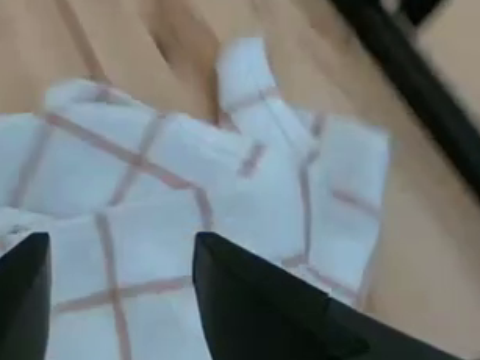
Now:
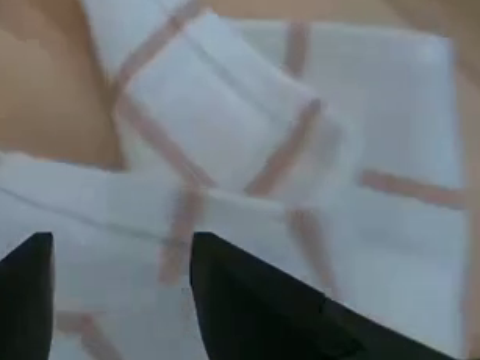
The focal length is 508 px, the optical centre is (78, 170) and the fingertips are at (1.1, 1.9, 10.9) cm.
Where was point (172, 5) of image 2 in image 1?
[263, 88]
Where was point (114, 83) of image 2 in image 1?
[226, 112]
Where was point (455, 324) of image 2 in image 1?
[362, 278]
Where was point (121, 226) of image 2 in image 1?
[225, 150]
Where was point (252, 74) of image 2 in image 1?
[292, 129]
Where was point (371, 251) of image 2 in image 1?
[329, 226]
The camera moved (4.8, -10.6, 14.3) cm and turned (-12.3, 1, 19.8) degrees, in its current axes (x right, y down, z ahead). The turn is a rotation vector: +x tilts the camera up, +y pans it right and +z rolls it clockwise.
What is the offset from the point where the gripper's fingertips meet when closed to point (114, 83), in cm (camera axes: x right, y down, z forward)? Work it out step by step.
Same point in image 1: (226, 112)
Lens distortion: small
Corrected for the turn = (226, 112) rotated by (12.3, -1, -19.8) degrees = (176, -49)
Disparity in y = -49 - 83 = -132 px
Pixels from centre = -49 - 170 = -219 px
Depth = (focal length * move down - pixels from centre * move ahead) / disparity = (508 * (-10.6) - (-219) * 14.3) / (-132) = (-5384.8 - (-3131.7)) / (-132) = -2253.1 / (-132) = 17.1 cm
Right of the camera = (x - centre x) * depth / focal length = (114 - 78) * 17.1 / 508 = 1.2 cm
Down from the camera = (y - centre y) * depth / focal length = (83 - 170) * 17.1 / 508 = -2.9 cm
Offset = (right, down, depth) - fingertips = (1.2, -2.9, 17.1) - (1.1, 1.9, 10.9) = (0.1, -4.8, 6.2) cm
Between the fingers? no
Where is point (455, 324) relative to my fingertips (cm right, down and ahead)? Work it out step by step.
Same point in image 1: (362, 278)
Lens distortion: small
Corrected for the turn = (362, 278) rotated by (12.3, -1, -19.8) degrees = (351, 70)
Disparity in y = 70 - 324 = -254 px
Pixels from centre = 70 - 170 = -100 px
Depth = (focal length * move down - pixels from centre * move ahead) / disparity = (508 * (-10.6) - (-100) * 14.3) / (-254) = (-5384.8 - (-1430)) / (-254) = -3954.8 / (-254) = 15.6 cm
Right of the camera: about 11.8 cm
Down from the camera: about 4.8 cm
Offset = (right, down, depth) - fingertips = (11.8, 4.8, 15.6) - (1.1, 1.9, 10.9) = (10.7, 2.9, 4.7) cm
Between the fingers? no
